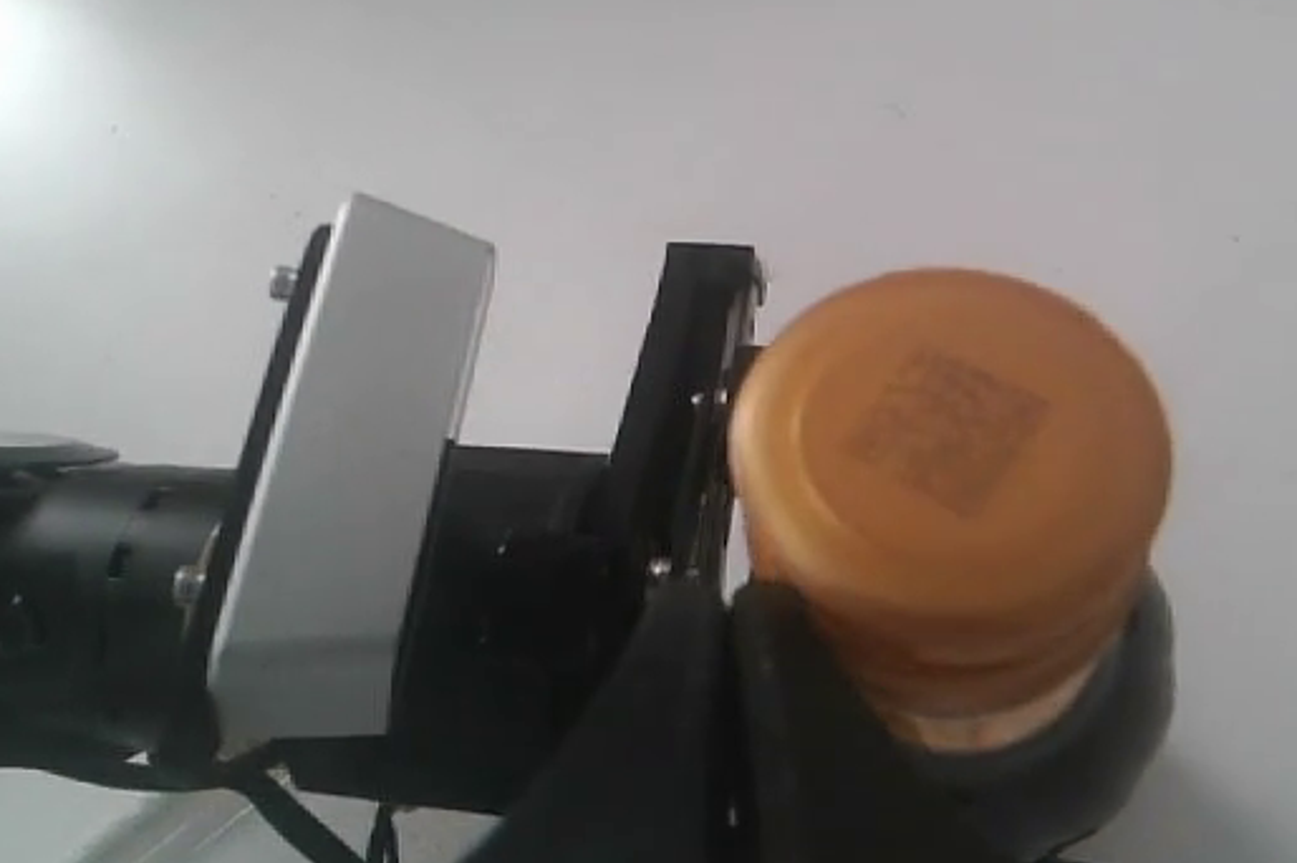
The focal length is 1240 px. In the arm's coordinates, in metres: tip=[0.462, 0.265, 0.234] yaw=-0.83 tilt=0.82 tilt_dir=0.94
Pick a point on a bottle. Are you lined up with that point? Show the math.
Bottle: pixel (952, 455)
Spot straight below the gripper: (869, 844)
Error right in the image ≈ 0.025 m
Error up in the image ≈ 0.017 m
Image right, in the arm's axes = (cos(yaw), sin(yaw)) = (cos(-0.83), sin(-0.83)) = (0.675, -0.738)
Image up, in the arm's axes = (-sin(yaw), cos(yaw)) = (0.738, 0.675)
Move = error right × image right + error up × image up = 0.025 × (0.675, -0.738) + 0.017 × (0.738, 0.675) = (0.029, -0.007) m
Goal = tip + move = (0.462, 0.265) + (0.029, -0.007) = (0.491, 0.258) m
Distance to move = √(0.029² + (-0.007)²) = 0.030 m
Lined up (within 0.02 m)? 0.030 ≥ 0.02, so no
